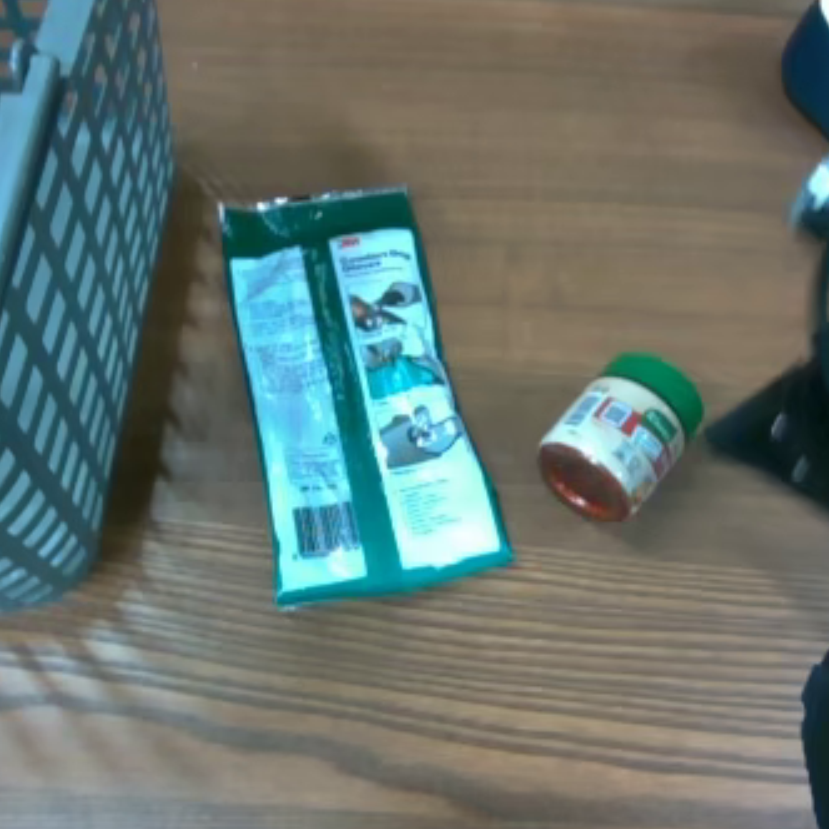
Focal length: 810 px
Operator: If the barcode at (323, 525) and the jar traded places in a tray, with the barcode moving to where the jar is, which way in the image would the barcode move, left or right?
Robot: Right
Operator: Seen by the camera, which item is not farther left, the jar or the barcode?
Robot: The jar
